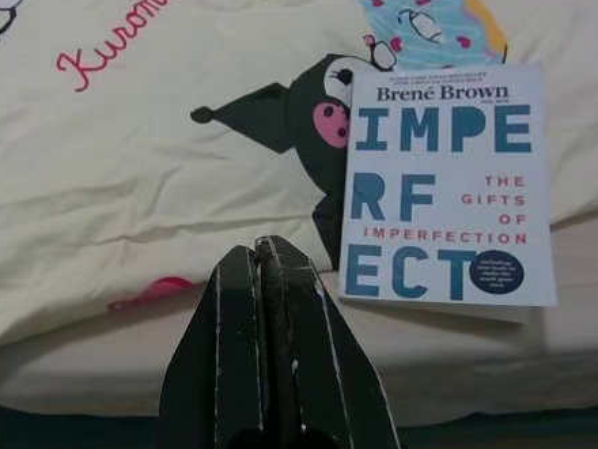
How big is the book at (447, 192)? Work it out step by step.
Physical span ≈ 14.3 cm
Opposite edges: (345, 199), (547, 187)
Span in pixels = √((547 − 345)² + (199 − 187)²) = 202 px
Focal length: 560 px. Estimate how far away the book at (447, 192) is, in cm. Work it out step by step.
Depth = focal length × physical span / span in pixels = 560 × 14.3 / 202 = 39.6 cm
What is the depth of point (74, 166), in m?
0.42
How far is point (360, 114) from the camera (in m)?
0.46
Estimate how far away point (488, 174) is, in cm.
41.9
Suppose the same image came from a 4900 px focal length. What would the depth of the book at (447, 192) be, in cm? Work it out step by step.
Depth = focal length × physical span / span in pixels = 4900 × 14.3 / 202 = 346.9 cm
